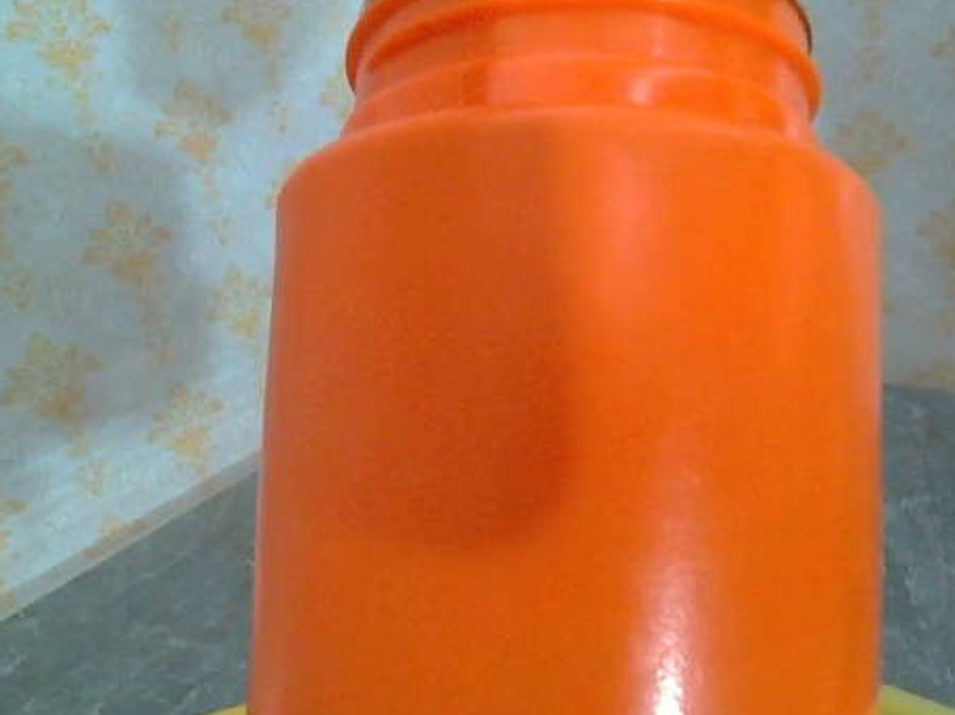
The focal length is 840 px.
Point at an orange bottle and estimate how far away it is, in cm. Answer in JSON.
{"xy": [567, 626], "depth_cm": 5.1}
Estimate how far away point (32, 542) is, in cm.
49.6
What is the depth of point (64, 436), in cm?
50.4
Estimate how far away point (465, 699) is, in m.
0.051
